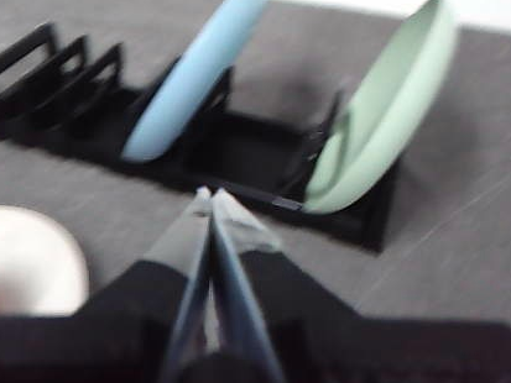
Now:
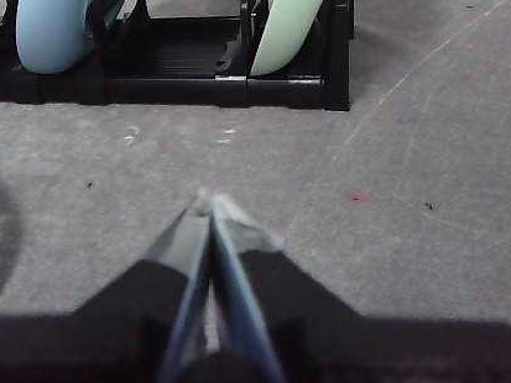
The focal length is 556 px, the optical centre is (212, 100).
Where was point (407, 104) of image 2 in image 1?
[428, 261]
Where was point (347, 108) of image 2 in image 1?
[378, 251]
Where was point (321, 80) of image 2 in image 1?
[361, 226]
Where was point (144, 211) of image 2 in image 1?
hidden
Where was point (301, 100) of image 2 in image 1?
[341, 234]
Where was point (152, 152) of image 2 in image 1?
hidden
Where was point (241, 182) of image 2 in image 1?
hidden
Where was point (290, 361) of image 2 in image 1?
on the gripper
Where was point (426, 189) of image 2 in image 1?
hidden
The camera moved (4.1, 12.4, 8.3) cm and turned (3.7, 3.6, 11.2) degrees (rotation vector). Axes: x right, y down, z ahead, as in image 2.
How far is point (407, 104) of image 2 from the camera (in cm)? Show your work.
In image 1: (428, 261)
Lens distortion: small
Corrected for the turn = (428, 261) rotated by (-3.7, -3.6, -11.2) degrees = (423, 254)
Disparity in y = 254 - 104 = 150 px
Pixels from centre = 254 - 100 = 154 px
Depth = (focal length * move down - pixels from centre * move ahead) / disparity = (556 * 12.4 - 154 * 8.3) / 150 = (6894.4 - 1278.2) / 150 = 5616.2 / 150 = 37.4 cm
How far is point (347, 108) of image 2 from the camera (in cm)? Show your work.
In image 1: (378, 251)
Lens distortion: small
Corrected for the turn = (378, 251) rotated by (-3.7, -3.6, -11.2) degrees = (373, 255)
Disparity in y = 255 - 108 = 147 px
Pixels from centre = 255 - 100 = 155 px
Depth = (focal length * move down - pixels from centre * move ahead) / disparity = (556 * 12.4 - 155 * 8.3) / 147 = (6894.4 - 1286.5) / 147 = 5607.9 / 147 = 38.1 cm
